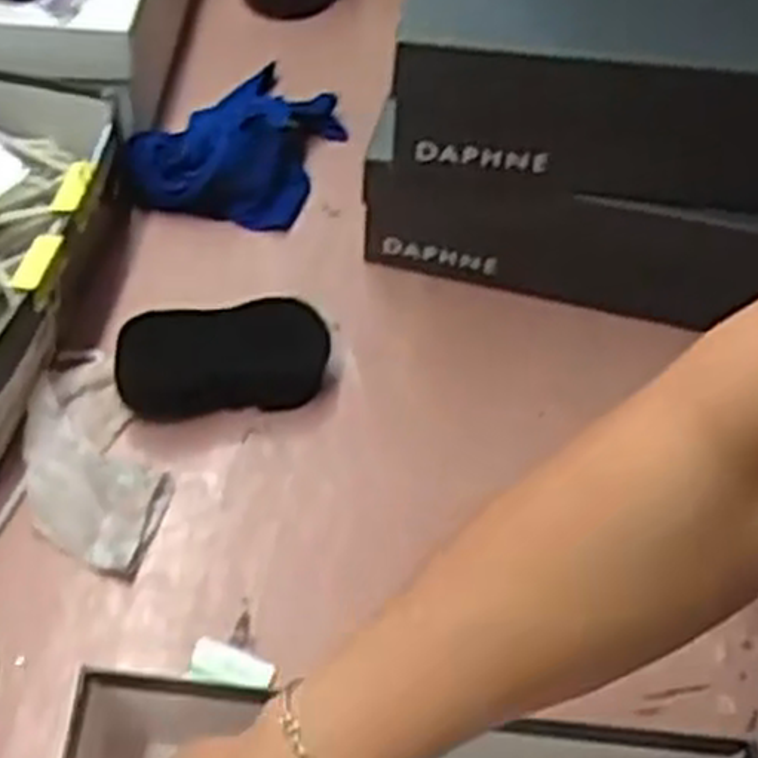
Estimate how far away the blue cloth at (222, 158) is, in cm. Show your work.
Endpoints: (127, 141), (345, 141)
Physical span ≈ 15.3 cm
Apparent span = 345 - 127 = 218 px
Focal length ≈ 1170 px
Depth = focal length · physical span / apparent span = 1170 · 15.3 / 218 = 82.1 cm
